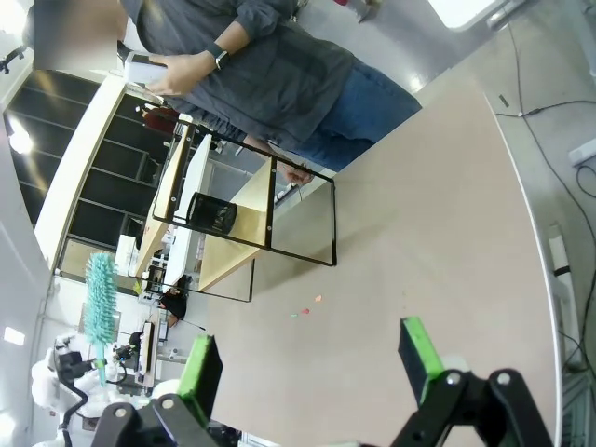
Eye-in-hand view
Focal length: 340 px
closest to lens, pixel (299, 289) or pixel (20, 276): Pixel (299, 289).
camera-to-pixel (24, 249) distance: 3156 millimetres.
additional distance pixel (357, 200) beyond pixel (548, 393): 398 millimetres.
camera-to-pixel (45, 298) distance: 4420 millimetres.
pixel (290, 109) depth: 764 millimetres.
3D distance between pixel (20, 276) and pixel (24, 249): 382 millimetres.
